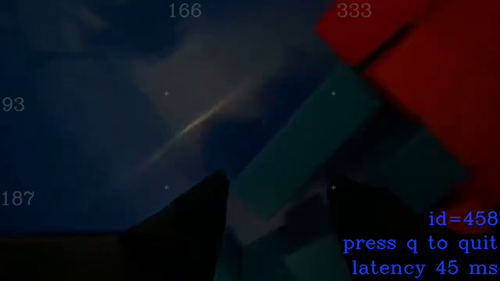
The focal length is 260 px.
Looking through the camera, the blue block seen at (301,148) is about 12.1 centimetres away.
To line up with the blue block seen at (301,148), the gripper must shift right.
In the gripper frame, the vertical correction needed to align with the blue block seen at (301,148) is 1.0 centimetres up.
